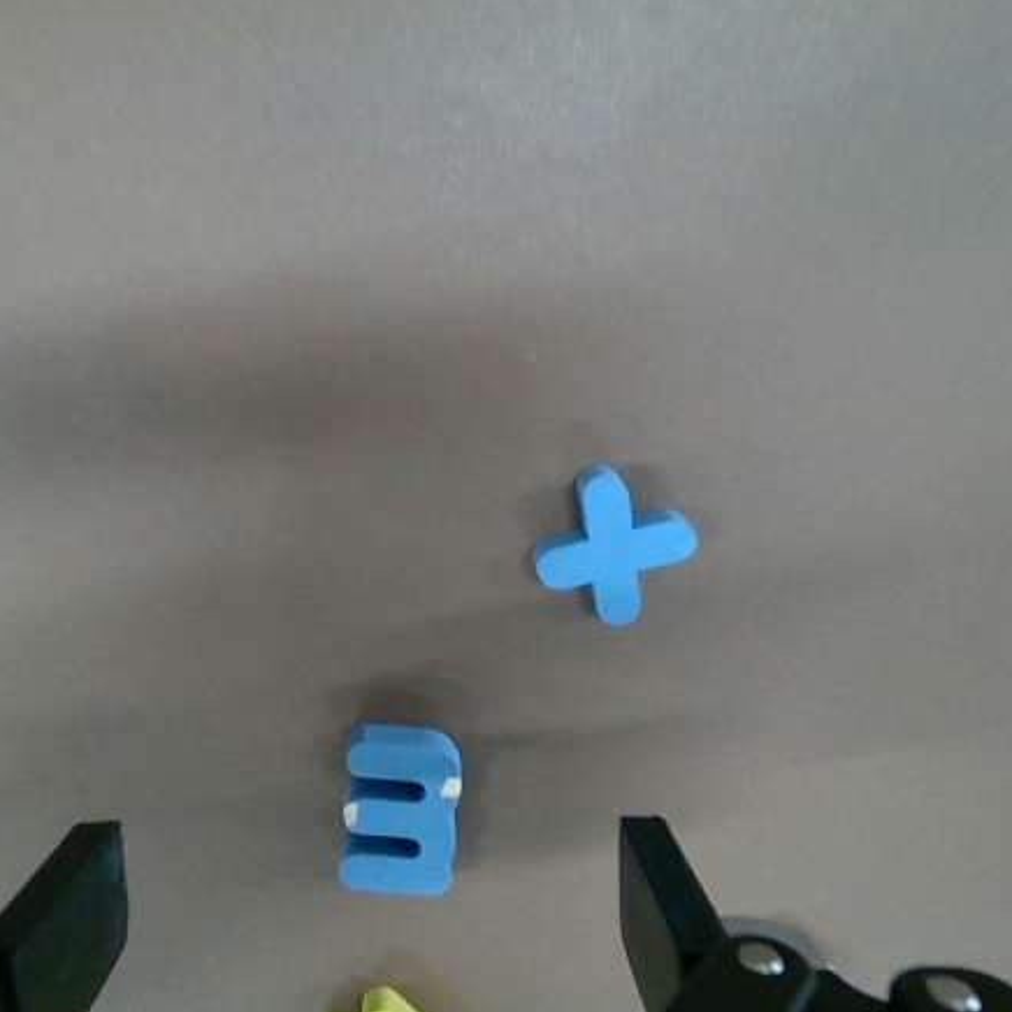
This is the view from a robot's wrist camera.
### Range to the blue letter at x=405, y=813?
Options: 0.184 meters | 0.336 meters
0.184 meters

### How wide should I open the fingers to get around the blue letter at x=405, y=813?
0.024 meters.

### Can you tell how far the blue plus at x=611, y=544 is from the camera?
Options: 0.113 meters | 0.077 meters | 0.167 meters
0.167 meters

